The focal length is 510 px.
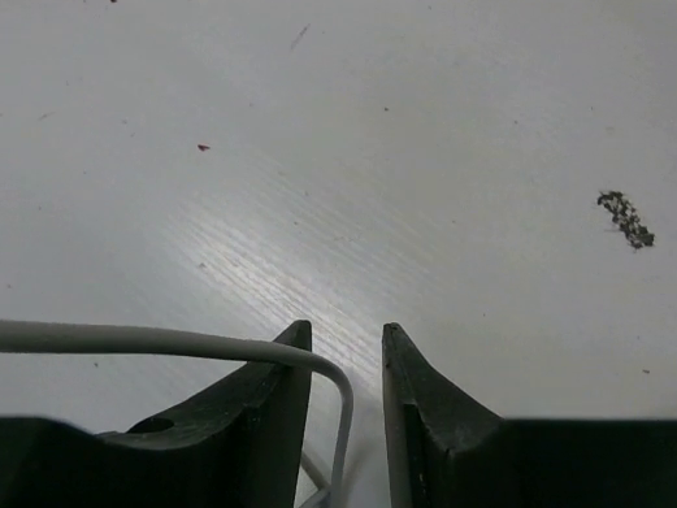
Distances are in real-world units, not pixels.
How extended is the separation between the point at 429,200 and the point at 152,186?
12.7 cm

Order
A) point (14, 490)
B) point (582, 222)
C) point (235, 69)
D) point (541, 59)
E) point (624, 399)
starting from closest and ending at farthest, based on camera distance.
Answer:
point (14, 490)
point (624, 399)
point (582, 222)
point (541, 59)
point (235, 69)

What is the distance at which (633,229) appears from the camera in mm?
204

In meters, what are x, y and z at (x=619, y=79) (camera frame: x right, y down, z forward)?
(0.128, -0.079, 0.226)

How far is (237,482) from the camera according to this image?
0.220ft

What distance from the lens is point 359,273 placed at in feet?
0.702

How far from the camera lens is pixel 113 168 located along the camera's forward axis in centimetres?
24.7

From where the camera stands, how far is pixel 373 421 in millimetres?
194

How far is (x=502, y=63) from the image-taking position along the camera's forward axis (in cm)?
23.7

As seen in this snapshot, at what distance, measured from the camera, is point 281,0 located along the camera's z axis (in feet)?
0.872

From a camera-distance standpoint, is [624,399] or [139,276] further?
[139,276]

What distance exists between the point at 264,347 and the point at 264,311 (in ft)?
0.338

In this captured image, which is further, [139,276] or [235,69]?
[235,69]

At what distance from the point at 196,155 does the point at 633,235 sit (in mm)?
195

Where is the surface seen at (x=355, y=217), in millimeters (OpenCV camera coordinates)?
(8, -16, 222)

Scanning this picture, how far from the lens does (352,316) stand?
0.208 metres

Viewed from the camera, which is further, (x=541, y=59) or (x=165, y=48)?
(x=165, y=48)

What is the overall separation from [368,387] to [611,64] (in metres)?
0.183

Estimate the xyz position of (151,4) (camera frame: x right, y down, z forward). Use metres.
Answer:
(-0.098, -0.132, 0.276)

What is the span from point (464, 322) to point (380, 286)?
0.037 m

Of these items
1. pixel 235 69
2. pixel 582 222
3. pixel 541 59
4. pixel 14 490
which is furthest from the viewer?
pixel 235 69

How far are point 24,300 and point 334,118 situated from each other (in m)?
0.161

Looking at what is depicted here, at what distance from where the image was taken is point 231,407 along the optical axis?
8.4 cm
